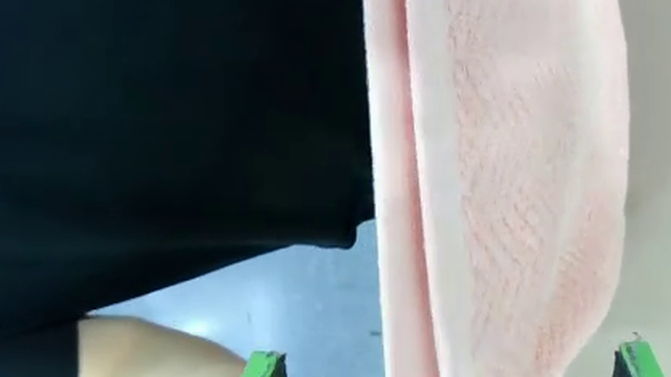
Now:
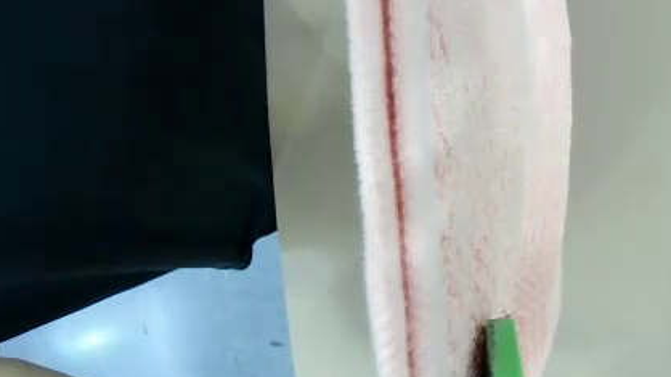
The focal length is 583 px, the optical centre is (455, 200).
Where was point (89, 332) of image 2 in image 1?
[192, 320]
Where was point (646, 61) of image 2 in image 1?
out of view
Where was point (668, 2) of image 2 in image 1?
out of view
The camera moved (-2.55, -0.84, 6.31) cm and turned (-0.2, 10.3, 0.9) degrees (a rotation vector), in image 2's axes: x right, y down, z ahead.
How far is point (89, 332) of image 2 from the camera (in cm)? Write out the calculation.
In image 1: (192, 320)
Lens distortion: too large to triangulate
Estimated depth ≈ 207.6 cm
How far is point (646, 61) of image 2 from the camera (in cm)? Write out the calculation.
In image 1: out of view, so can't triangulate
Estimated depth ≈ 47.3 cm
